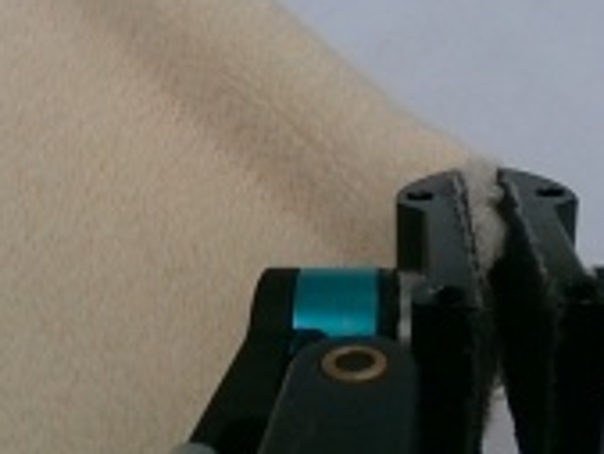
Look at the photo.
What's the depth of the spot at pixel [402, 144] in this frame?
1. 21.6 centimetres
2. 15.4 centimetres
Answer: 2.
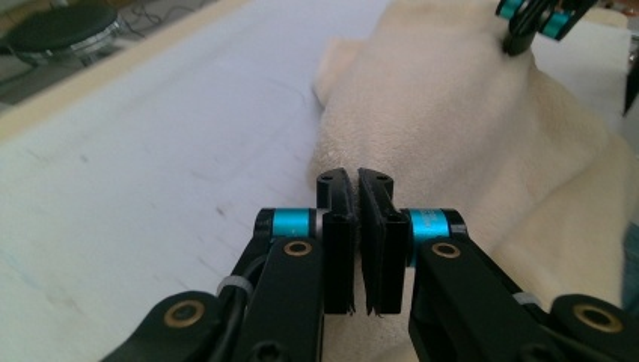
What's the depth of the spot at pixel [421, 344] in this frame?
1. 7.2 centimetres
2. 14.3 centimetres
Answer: 1.
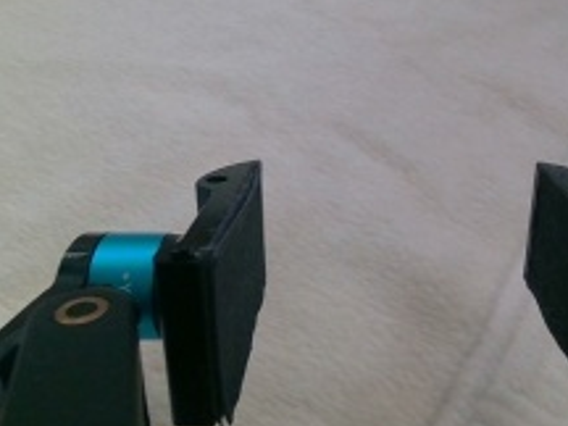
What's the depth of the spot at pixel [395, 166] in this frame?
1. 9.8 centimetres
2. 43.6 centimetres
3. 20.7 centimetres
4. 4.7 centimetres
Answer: 3.
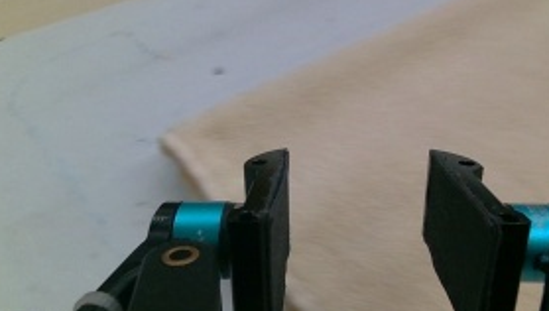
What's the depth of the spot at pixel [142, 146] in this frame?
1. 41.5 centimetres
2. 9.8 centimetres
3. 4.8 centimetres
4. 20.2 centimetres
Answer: 4.
